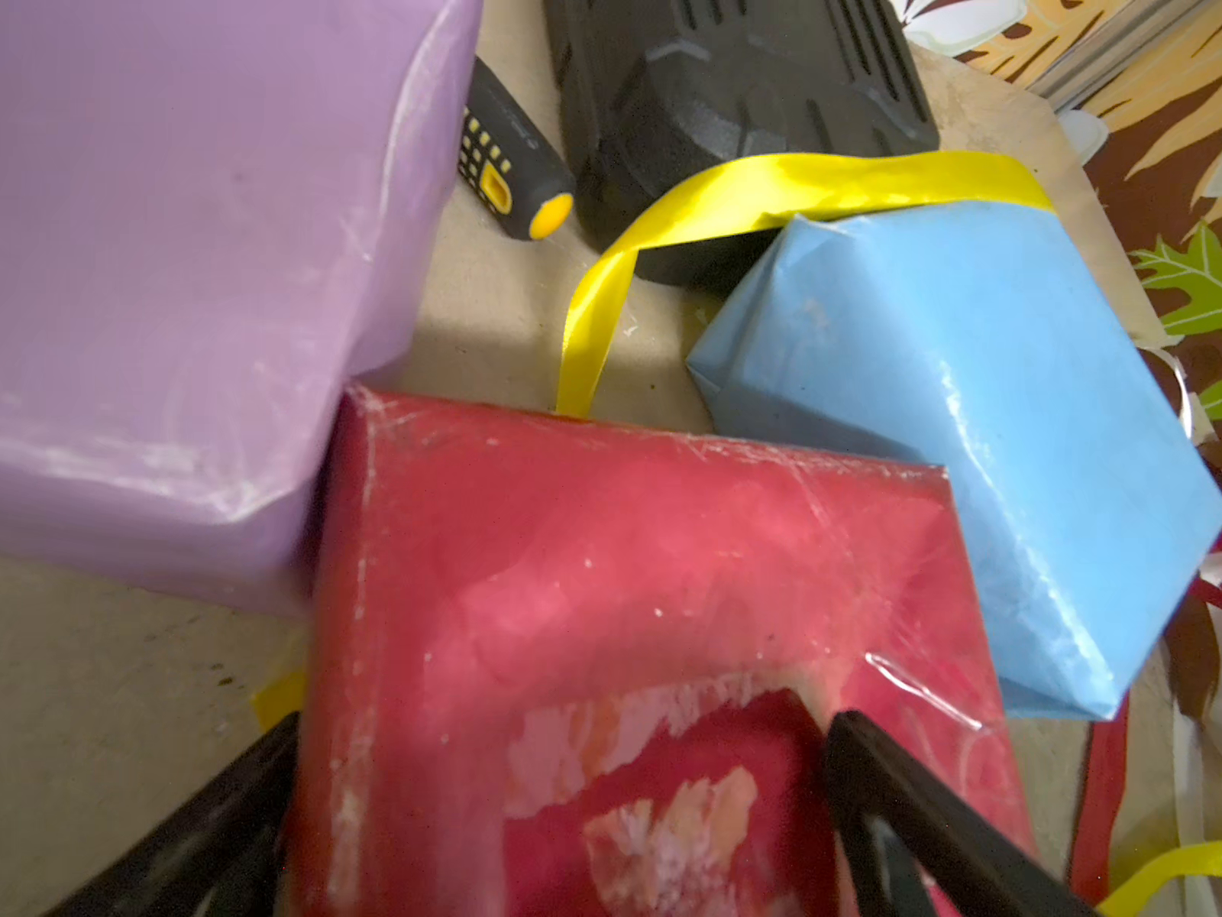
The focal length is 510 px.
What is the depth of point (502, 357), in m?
0.17
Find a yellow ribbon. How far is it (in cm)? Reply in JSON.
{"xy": [754, 192], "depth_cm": 14.1}
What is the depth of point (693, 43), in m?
0.15
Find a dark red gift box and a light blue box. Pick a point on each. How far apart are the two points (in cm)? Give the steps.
Dark red gift box: pixel (611, 609), depth ≈ 7.8 cm
Light blue box: pixel (916, 335), depth ≈ 13.0 cm
Gap in the image plane ≈ 9.5 cm
Depth gap = 13.0 - 7.8 = 5.2 cm
Total distance = √(gap in the image plane² + depth gap²) = √(9.5² + 5.2²) = 10.8 cm
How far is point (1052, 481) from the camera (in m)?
0.14
